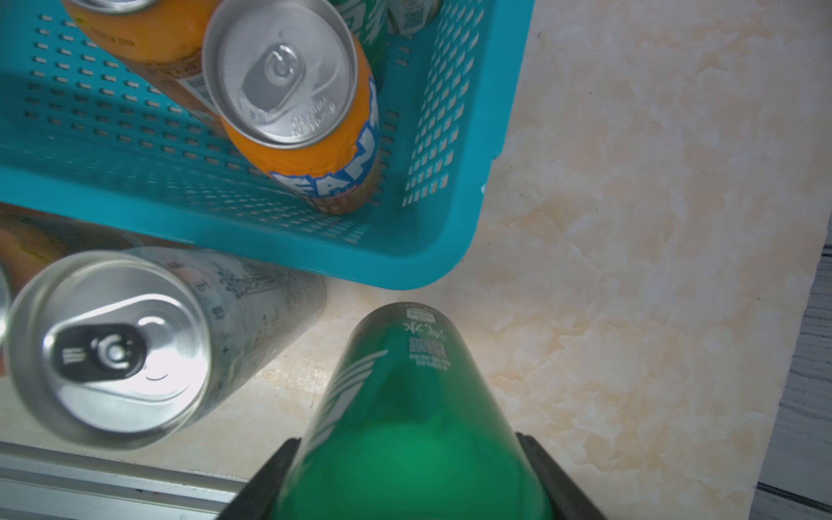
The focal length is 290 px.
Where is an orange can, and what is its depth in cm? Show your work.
Location: (290, 83)
Endpoints: (217, 108), (377, 104)
Size in pixels = √((377 - 217)² + (108 - 104)²) = 160 px
Real size ≈ 5.9 cm
Depth = focal length · real size / size in pixels = 290 · 5.9 / 160 = 10.7 cm
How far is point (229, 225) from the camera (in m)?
0.120
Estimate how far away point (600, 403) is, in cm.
24.8
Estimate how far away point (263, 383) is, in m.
0.227
